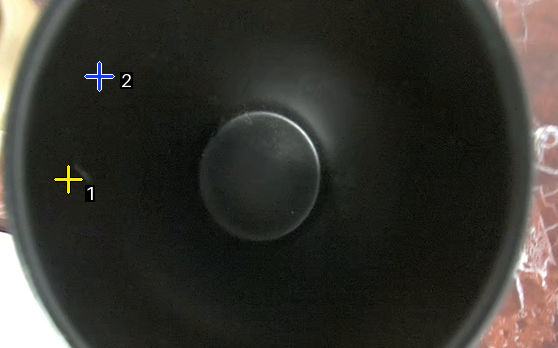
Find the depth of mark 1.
6.0 cm.
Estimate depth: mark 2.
6.2 cm.
